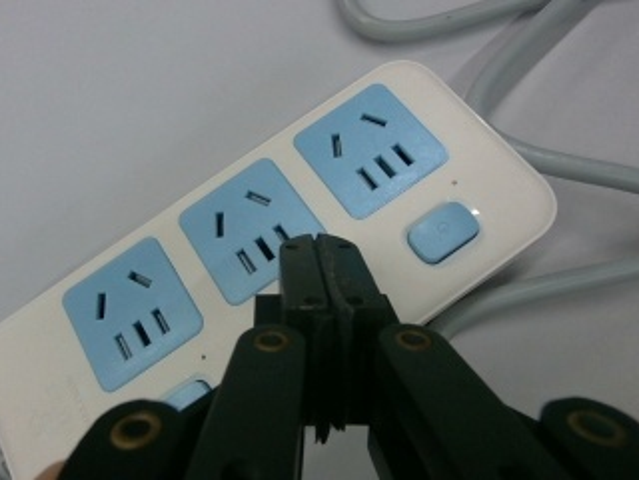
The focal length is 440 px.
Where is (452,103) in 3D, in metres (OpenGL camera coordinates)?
(0.040, 0.042, -0.137)

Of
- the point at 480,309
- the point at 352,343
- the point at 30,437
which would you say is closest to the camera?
the point at 352,343

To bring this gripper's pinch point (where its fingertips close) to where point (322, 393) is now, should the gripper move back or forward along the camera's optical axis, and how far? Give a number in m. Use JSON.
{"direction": "back", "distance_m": 0.035}

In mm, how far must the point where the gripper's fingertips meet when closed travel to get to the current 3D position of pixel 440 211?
39

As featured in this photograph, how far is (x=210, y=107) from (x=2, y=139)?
0.10 metres

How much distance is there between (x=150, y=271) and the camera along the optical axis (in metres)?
0.12

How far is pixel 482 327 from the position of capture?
0.472 ft

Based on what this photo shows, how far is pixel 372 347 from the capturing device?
7.8 centimetres

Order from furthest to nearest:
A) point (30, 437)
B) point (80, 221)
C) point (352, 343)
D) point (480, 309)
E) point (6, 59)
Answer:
1. point (6, 59)
2. point (80, 221)
3. point (480, 309)
4. point (30, 437)
5. point (352, 343)

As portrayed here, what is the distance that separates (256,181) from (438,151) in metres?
0.05

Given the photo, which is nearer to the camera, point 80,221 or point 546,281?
point 546,281

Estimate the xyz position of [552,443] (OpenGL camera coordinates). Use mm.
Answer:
(29, -26, -57)

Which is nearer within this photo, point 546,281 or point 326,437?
point 326,437

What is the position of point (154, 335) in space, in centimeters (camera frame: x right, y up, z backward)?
(-4.6, -2.7, -11.7)

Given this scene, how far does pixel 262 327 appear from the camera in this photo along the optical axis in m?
0.07

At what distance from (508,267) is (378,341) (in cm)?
9.4

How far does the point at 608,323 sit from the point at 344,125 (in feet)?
0.34

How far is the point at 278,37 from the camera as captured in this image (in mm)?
185

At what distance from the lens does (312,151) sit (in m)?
0.13

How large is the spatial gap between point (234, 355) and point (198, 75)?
0.15 meters

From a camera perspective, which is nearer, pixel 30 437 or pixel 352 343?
pixel 352 343

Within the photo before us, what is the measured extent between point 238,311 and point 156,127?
98 mm

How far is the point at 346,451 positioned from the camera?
0.426 feet

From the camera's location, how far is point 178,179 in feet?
0.55

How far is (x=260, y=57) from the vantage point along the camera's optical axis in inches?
7.16

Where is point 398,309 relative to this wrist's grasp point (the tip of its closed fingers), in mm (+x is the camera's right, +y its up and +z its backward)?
(22, -11, -4)

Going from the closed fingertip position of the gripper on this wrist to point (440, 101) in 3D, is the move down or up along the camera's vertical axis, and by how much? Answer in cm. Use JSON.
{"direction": "up", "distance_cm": 5.0}
